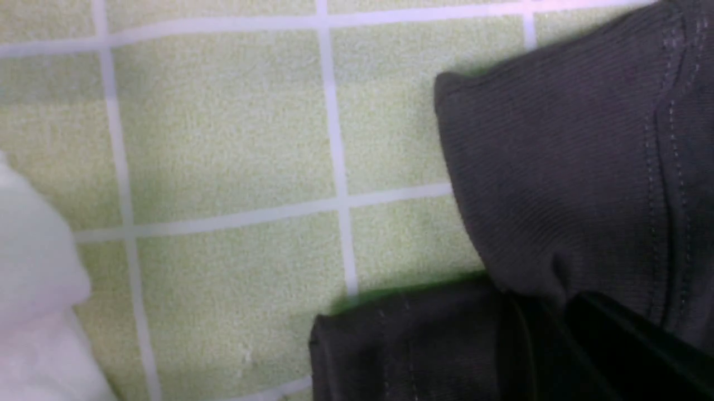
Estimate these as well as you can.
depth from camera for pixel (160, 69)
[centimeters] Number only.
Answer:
10.0
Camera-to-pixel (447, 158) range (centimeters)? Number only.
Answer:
11.2
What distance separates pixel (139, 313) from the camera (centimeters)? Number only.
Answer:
10.4
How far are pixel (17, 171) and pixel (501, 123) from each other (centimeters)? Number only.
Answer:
10.0
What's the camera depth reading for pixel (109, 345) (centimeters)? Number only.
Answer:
10.4
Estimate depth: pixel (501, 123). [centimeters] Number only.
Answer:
11.3
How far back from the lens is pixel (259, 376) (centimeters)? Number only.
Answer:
10.9
